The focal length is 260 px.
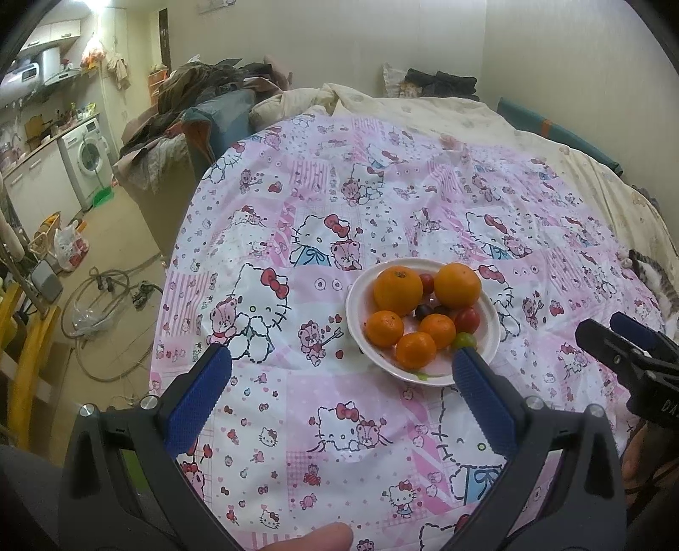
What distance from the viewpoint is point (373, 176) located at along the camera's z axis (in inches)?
21.18

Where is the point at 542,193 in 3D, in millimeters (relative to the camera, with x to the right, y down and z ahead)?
(601, -234, 584)

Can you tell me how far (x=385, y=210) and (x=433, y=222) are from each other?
9.5 centimetres

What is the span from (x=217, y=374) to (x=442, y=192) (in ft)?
1.818

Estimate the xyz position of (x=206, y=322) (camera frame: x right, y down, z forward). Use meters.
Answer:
(-0.163, 0.061, 0.284)

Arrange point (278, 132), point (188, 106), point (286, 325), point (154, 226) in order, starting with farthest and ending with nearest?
point (154, 226) > point (188, 106) > point (278, 132) > point (286, 325)

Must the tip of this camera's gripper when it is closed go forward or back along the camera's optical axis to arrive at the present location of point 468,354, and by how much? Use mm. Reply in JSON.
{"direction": "back", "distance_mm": 36}

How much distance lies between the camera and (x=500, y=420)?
6.0 centimetres

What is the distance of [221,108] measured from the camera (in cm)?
42.1

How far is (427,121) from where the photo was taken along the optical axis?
3.285ft

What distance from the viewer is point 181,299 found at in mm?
334

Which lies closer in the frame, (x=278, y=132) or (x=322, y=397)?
(x=322, y=397)

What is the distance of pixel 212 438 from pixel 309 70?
1.670 metres

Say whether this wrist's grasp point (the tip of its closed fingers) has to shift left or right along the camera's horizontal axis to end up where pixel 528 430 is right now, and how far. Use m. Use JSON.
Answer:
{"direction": "right", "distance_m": 0.053}

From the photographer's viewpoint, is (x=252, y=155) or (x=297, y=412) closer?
(x=297, y=412)

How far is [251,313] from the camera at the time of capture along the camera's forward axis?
0.296m

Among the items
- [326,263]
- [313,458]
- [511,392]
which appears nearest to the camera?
[511,392]

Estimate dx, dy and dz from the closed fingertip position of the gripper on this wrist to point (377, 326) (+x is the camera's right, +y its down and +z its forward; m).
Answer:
(0.040, 0.025, 0.148)

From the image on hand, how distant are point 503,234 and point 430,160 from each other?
265 mm

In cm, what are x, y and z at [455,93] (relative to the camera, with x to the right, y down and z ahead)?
(70.1, -109.6, 121.4)

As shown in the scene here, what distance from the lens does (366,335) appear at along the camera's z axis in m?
0.291

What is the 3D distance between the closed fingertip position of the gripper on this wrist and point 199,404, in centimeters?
7.6

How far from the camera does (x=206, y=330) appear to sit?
0.902ft

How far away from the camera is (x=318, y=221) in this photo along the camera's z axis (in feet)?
1.439

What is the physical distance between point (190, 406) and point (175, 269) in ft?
1.141

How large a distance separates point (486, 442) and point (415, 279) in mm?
213
